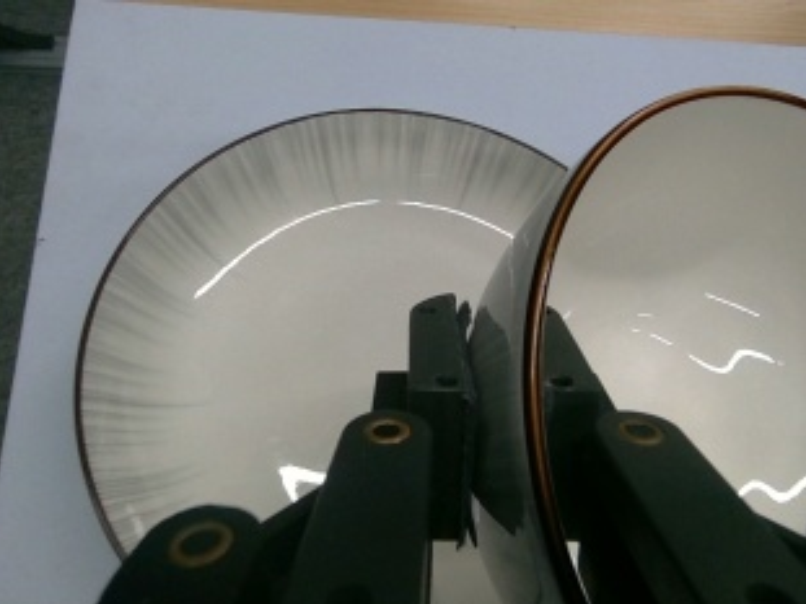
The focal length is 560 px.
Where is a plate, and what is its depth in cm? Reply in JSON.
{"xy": [351, 213], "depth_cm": 20.4}
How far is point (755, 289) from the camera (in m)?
0.115
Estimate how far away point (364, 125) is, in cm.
19.9
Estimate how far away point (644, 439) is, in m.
0.068
